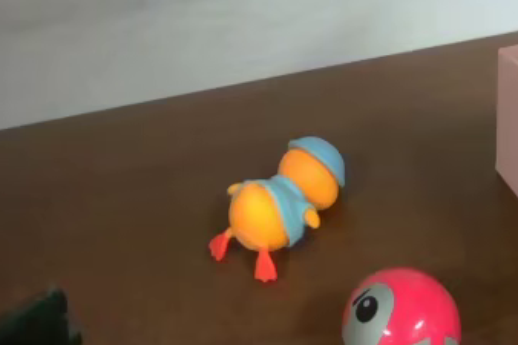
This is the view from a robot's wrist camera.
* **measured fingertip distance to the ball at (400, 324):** 145 millimetres
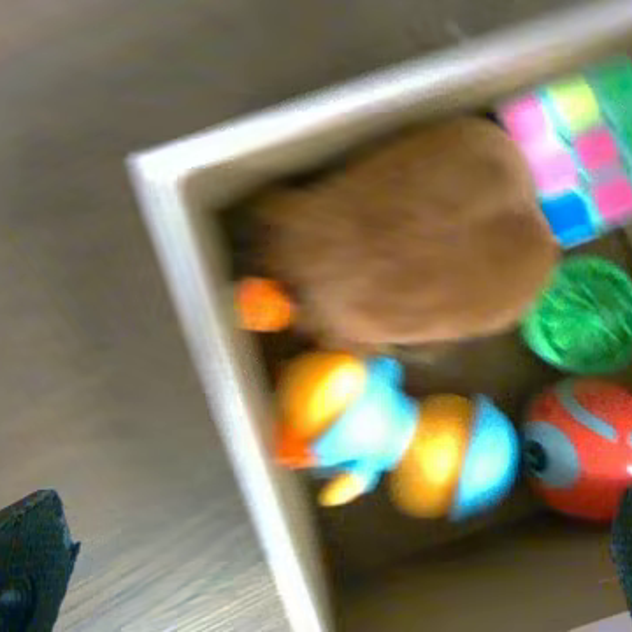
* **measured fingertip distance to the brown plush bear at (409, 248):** 115 millimetres
